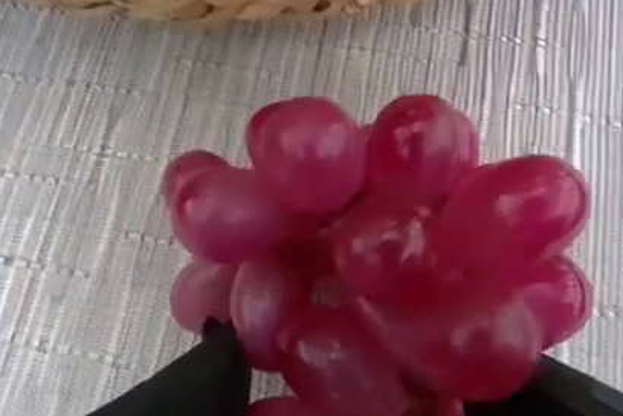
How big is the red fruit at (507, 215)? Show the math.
Actual size ~ 2.7 cm
Edges: (435, 234), (588, 196)
Size in pixels = sqrt((588 - 435)**2 + (234 - 196)**2) = 158 px
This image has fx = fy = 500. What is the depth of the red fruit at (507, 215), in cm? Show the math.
Distance from the camera = focal length * actual size / size in pixels = 500 * 2.7 / 158 = 8.5 cm
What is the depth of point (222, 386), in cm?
7.9
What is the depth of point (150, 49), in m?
0.148
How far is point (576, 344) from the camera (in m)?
0.121
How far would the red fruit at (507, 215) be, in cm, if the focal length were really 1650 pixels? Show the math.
Distance from the camera = focal length * actual size / size in pixels = 1650 * 2.7 / 158 = 28.2 cm
